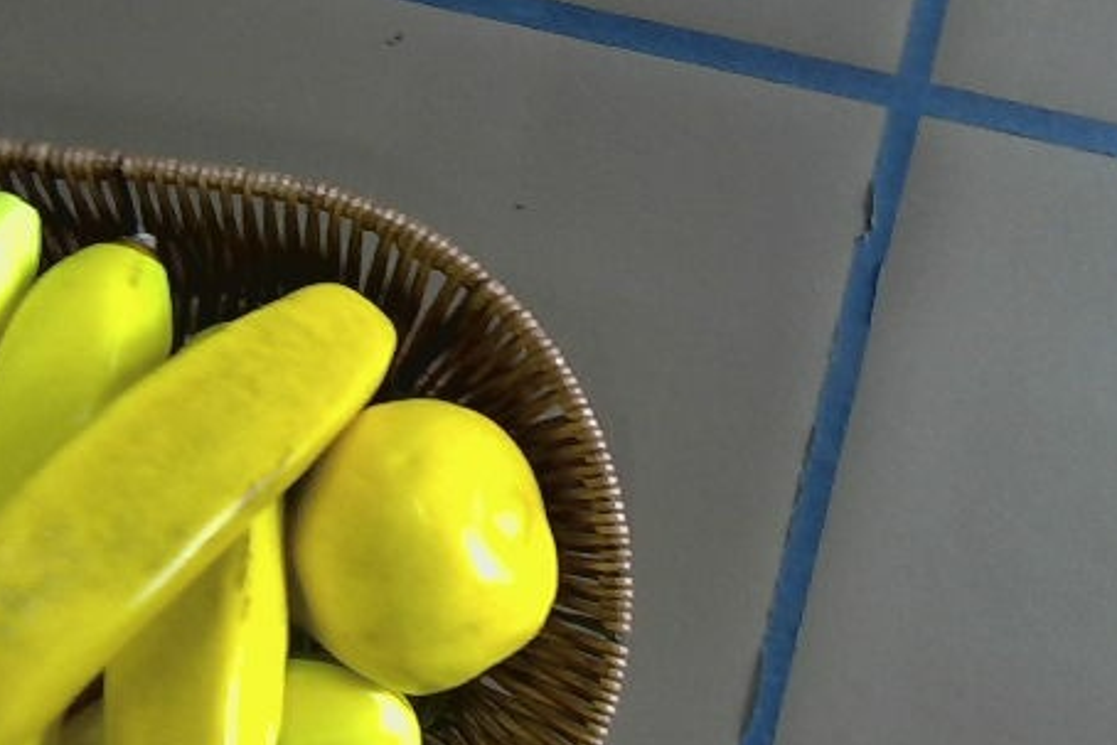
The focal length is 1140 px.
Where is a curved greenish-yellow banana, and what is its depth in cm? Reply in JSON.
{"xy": [148, 495], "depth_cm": 23.5}
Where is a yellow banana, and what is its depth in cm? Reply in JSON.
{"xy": [198, 684], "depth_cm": 25.7}
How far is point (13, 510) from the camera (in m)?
0.227
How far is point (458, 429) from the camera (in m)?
0.302
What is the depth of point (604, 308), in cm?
35.7
